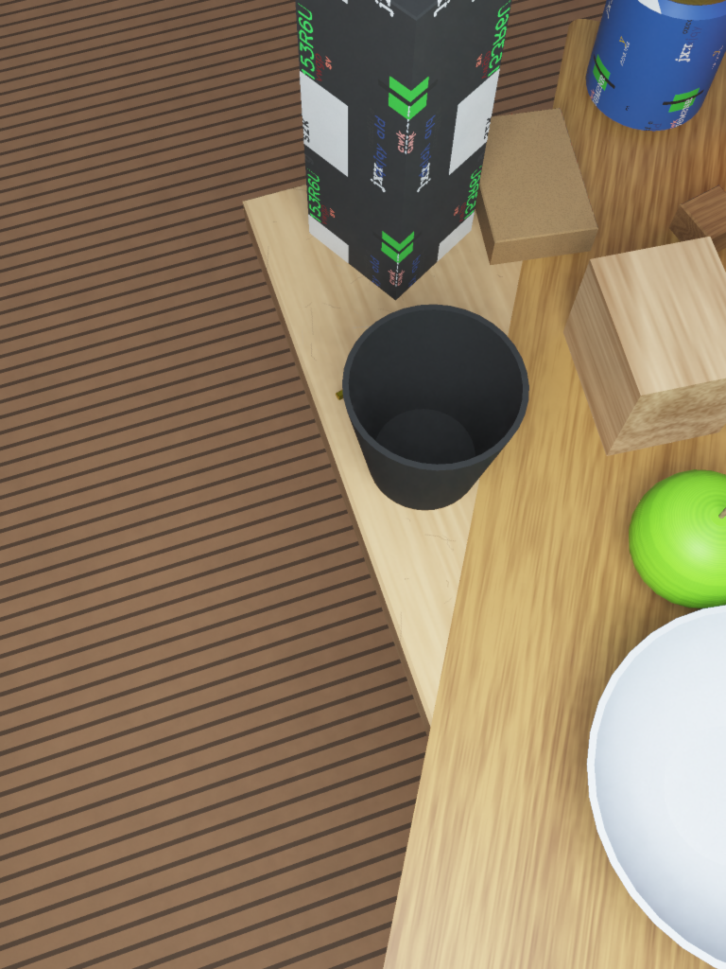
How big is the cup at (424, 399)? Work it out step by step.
Real size ≈ 9.3 cm
Edge pixels: (368, 469), (489, 321)
Size in pixels = √((489 − 368)² + (469 − 321)²) = 191 px
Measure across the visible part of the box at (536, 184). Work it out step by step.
Real size ≈ 6.2 cm
Edge pixels: (478, 192), (582, 178)
Size in pixels = √((582 − 478)² + (192 − 178)²) = 105 px
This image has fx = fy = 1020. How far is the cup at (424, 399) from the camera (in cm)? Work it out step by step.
Distance = focal length × real size / size in pixels = 1020 × 9.3 / 191 = 49.7 cm
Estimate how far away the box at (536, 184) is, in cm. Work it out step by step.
Distance = focal length × real size / size in pixels = 1020 × 6.2 / 105 = 60.2 cm
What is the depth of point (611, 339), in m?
0.509
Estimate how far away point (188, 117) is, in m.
1.593
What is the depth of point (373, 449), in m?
0.462
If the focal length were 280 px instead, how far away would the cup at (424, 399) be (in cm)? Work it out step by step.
Distance = focal length × real size / size in pixels = 280 × 9.3 / 191 = 13.6 cm
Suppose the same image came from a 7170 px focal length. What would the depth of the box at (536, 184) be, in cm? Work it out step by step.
Distance = focal length × real size / size in pixels = 7170 × 6.2 / 105 = 423.4 cm
